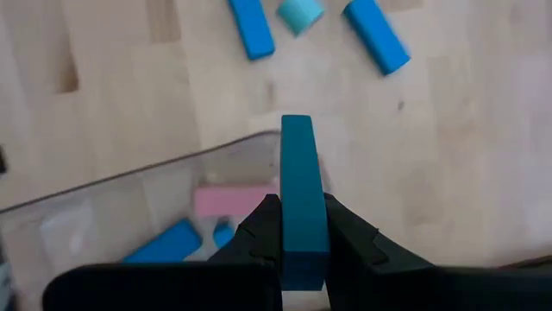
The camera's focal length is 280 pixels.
For the long teal bar at 300,190 versus the blue block at 164,242, closer to the camera is the long teal bar.
The estimated distance from the pink block at 234,200 to the blue block at 164,242 is 0.07m.
